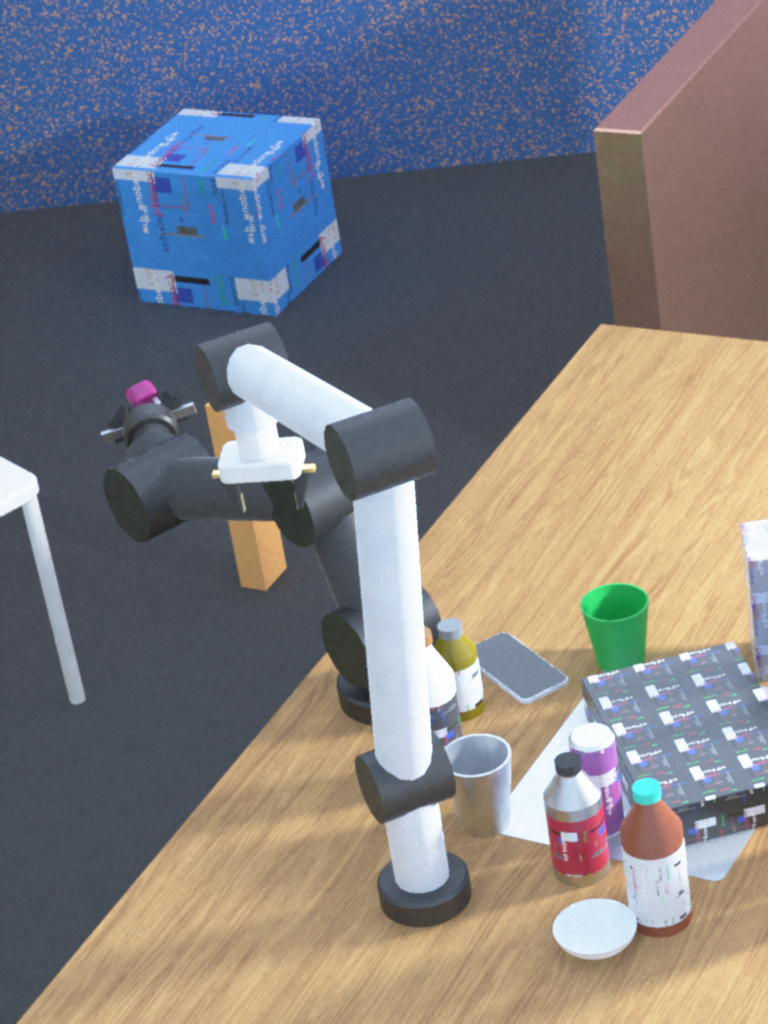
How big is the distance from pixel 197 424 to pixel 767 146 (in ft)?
4.332

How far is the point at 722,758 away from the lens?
3.198m

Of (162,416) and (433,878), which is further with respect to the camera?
(162,416)

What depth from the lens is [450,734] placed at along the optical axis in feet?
10.764

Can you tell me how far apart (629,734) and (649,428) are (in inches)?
32.40

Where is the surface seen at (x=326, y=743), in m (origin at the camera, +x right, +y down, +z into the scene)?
(-0.072, 0.288, 3.437)

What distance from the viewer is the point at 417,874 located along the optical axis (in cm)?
309.2

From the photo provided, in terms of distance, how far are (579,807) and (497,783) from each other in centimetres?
14.2

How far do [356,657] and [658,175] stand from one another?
1.766 metres

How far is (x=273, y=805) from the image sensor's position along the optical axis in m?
3.343

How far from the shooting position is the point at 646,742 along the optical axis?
324.5 centimetres

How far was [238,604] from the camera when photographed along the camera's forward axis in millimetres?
5167

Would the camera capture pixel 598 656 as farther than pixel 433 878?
Yes

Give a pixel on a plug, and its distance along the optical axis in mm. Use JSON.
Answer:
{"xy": [142, 394], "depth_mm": 3709}

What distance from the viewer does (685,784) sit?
316.7 centimetres

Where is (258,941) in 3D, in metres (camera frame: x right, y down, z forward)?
(-0.142, 0.487, 3.129)

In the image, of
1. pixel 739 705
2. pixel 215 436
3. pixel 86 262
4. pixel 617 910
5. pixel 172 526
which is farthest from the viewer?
pixel 86 262

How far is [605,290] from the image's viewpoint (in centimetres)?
604.4
